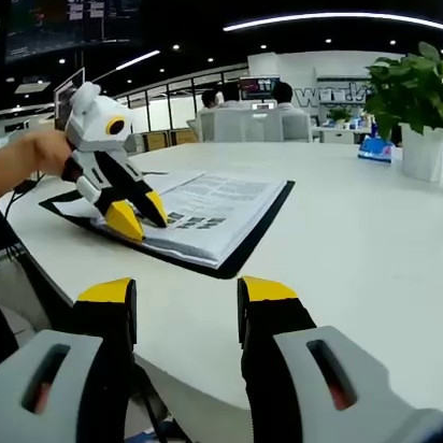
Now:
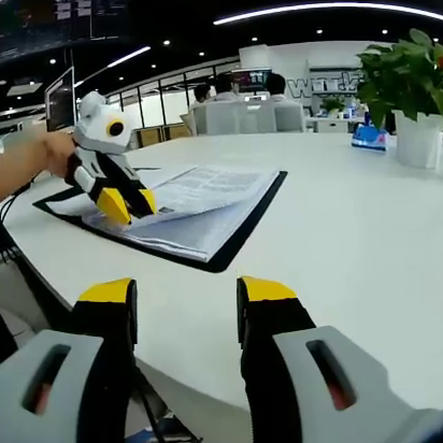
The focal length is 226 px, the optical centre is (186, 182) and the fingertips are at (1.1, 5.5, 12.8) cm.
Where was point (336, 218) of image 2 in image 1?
[341, 229]
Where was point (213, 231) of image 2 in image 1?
[223, 238]
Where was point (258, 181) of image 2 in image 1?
[266, 190]
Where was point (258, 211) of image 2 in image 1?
[266, 219]
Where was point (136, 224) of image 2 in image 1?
[144, 228]
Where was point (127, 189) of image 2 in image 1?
[133, 193]
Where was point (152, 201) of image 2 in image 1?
[160, 206]
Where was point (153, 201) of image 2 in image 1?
[161, 206]
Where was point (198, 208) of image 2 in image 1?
[207, 214]
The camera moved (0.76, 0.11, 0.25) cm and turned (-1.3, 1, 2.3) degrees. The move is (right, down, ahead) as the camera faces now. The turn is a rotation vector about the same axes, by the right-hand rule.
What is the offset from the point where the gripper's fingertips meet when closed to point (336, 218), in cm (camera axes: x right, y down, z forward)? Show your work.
Same point in image 1: (341, 229)
Lens distortion: too large to triangulate
Depth ≈ 22.3 cm
Right of the camera ≈ 17.7 cm
Down from the camera ≈ 4.3 cm
Offset = (right, down, depth) - fingertips = (17.7, 4.3, 22.3) - (1.1, 5.5, 12.8) = (16.6, -1.2, 9.5) cm
Is that point where the fingertips would close? no
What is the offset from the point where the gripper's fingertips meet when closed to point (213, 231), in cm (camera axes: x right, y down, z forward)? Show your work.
Same point in image 1: (223, 238)
Lens distortion: small
Without the rotation = (223, 238) rotated by (1.3, -1, -2.3) degrees = (221, 231)
Shift in x = 221 - 213 = 8 px, too small to triangulate
Depth ≈ 23.0 cm
Right of the camera ≈ 2.9 cm
Down from the camera ≈ 5.1 cm
Offset = (right, down, depth) - fingertips = (2.9, 5.1, 23.0) - (1.1, 5.5, 12.8) = (1.8, -0.4, 10.2) cm
Is that point where the fingertips would close? no
